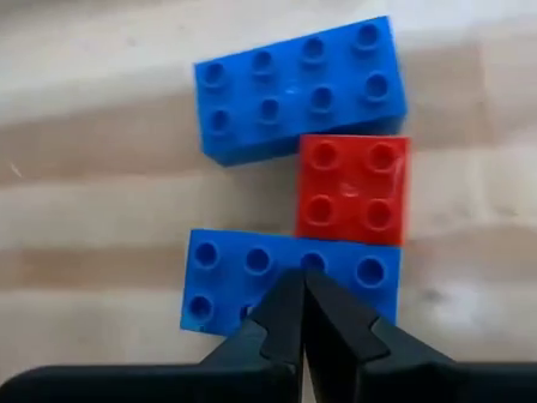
- Which of the short red block seen at (x=351, y=185) or the long blue block seen at (x=297, y=86) survives longer if the picture is cropped downward from its top?
A: the short red block B: the long blue block
- A
- Would a line sliding down from the top of the photo reach the short red block seen at (x=351, y=185) before the long blue block seen at (x=297, y=86)?
A: no B: yes
- A
